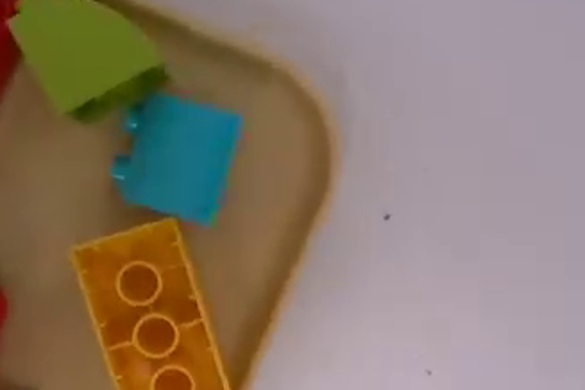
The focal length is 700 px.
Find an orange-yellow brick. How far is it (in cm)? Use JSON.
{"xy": [185, 337], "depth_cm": 20.9}
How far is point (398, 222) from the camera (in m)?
0.231
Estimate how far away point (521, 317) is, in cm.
23.7
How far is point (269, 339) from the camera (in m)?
0.225
